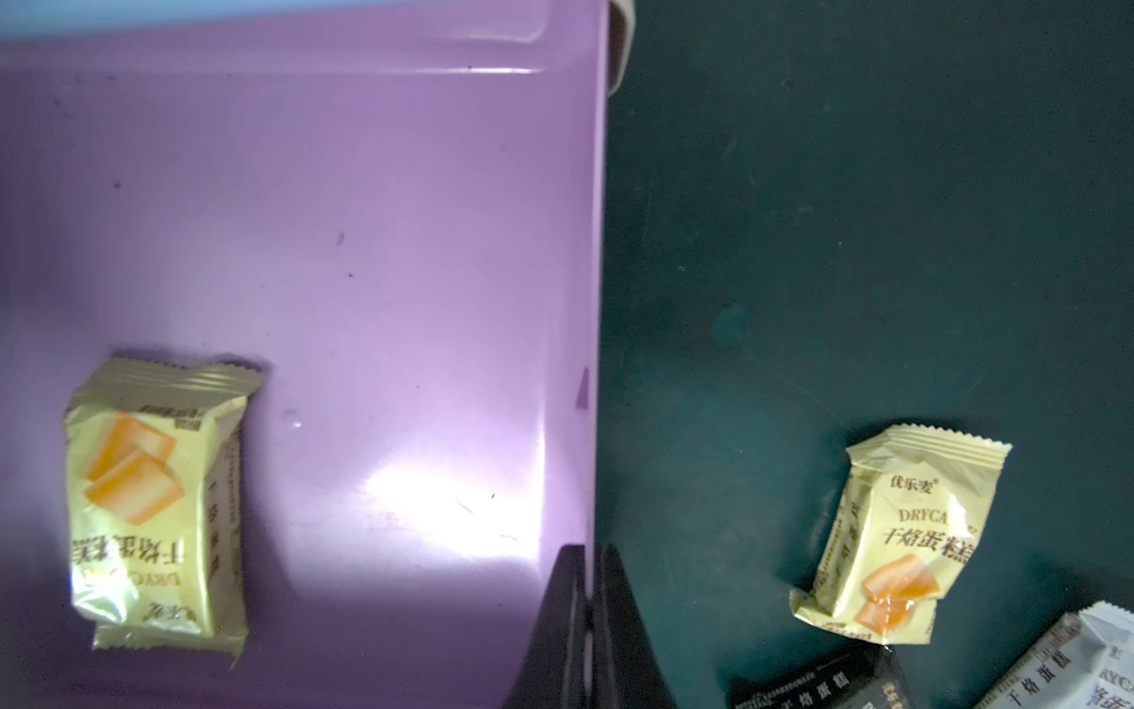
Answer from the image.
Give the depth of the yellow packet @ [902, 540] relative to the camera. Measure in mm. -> I'd estimate 145mm.
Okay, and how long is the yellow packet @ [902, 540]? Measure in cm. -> My estimate is 8.1cm.
